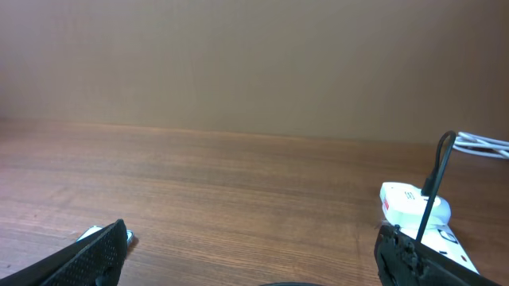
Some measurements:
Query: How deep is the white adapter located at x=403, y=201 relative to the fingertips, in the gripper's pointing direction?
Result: 18.7cm.
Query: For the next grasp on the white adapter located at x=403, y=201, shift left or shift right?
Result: Right.
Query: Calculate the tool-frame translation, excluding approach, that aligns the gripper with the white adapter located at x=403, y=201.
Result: Right: 18.6cm; down: 12.7cm.
